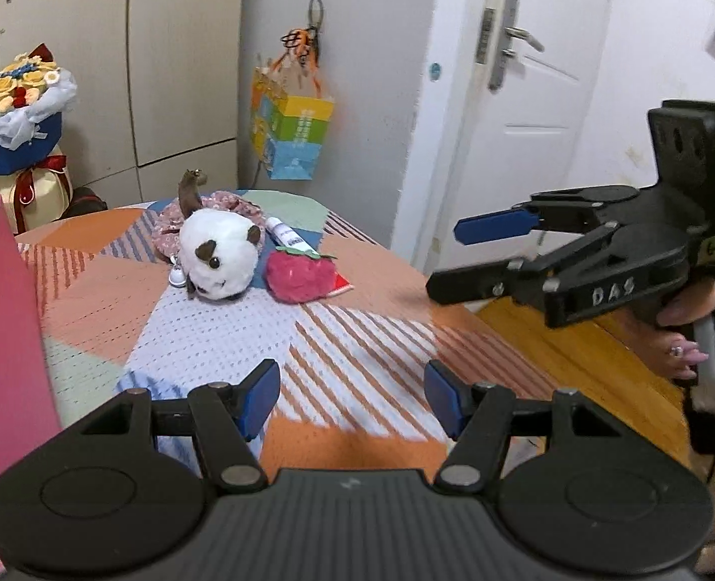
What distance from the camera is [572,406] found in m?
0.08

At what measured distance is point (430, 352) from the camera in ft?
1.02

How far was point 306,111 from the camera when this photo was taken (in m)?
0.70

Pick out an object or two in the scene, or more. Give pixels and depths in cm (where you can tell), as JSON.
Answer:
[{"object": "floral cloth doll", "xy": [168, 228], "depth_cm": 32.9}, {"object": "white tube", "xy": [289, 237]}, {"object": "patchwork tablecloth", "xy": [224, 332], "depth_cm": 29.3}]

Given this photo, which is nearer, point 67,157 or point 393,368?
point 393,368

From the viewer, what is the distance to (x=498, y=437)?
0.07 m

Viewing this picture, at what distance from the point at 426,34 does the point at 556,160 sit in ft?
2.74

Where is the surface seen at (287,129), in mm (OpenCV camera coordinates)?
(-145, -334, 715)

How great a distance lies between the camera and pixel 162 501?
0.165 feet

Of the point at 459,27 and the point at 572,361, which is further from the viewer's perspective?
the point at 572,361

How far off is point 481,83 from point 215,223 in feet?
2.09

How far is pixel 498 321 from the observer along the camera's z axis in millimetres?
1356

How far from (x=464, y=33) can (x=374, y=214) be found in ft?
1.43

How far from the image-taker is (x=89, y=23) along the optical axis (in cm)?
53.2

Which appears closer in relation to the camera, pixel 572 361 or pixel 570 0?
pixel 570 0

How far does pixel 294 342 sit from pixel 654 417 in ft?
4.94

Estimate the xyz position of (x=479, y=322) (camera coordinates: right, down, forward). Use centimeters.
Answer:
(12.0, 3.2, 35.4)

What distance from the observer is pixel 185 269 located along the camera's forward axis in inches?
11.37
